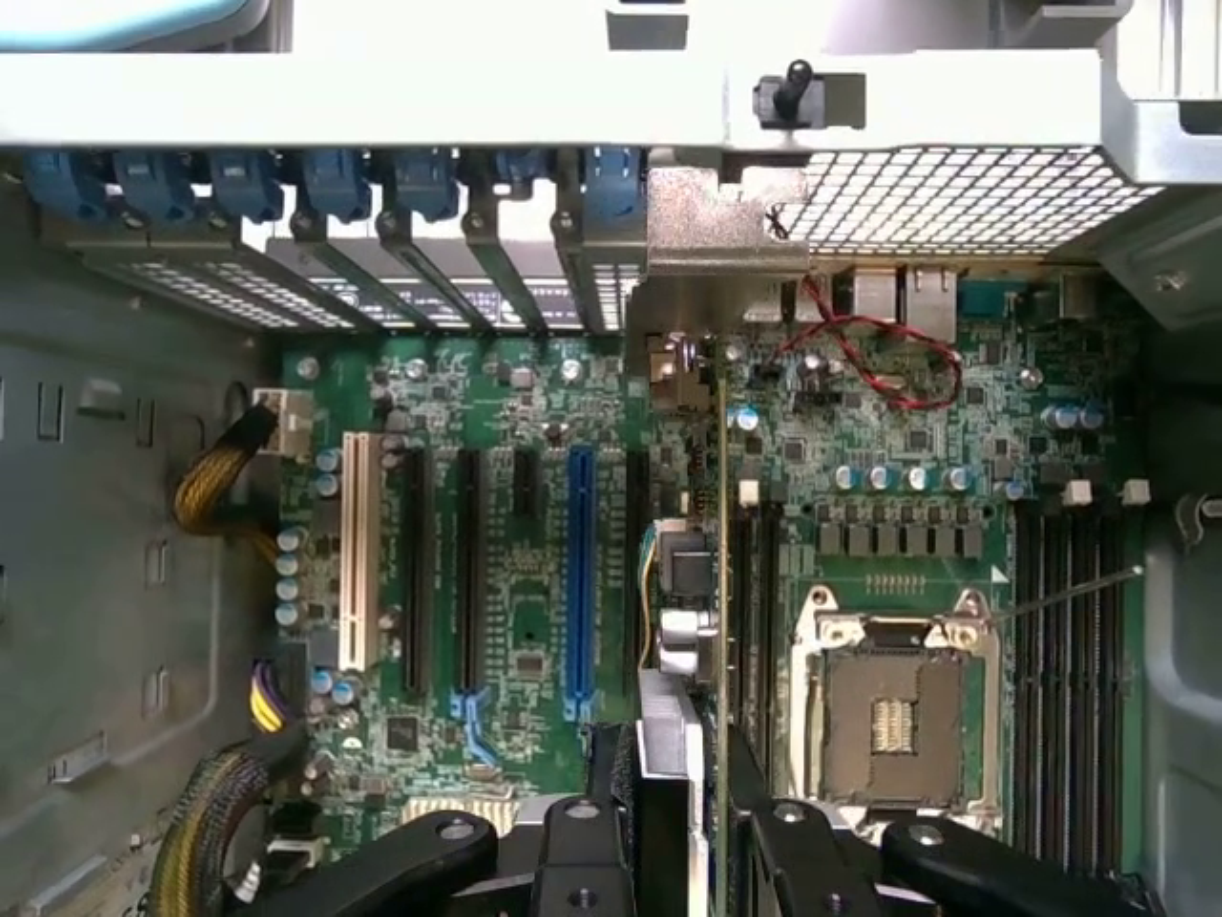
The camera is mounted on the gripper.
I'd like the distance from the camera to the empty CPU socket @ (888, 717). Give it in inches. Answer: about 10.9 inches
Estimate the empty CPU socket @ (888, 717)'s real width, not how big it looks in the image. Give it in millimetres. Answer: about 78 millimetres
